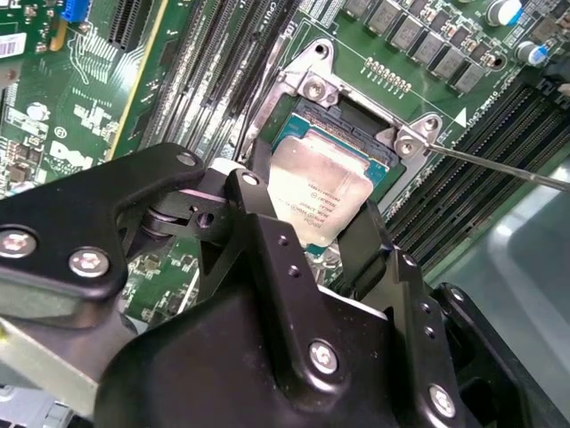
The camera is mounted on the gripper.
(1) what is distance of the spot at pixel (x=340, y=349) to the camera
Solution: 0.068 m
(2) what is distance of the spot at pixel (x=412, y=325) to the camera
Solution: 0.087 m
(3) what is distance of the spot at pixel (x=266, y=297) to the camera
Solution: 0.074 m
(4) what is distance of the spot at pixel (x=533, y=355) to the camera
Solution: 0.135 m
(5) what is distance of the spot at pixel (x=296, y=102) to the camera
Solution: 0.148 m
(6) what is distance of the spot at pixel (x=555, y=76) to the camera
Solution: 0.124 m
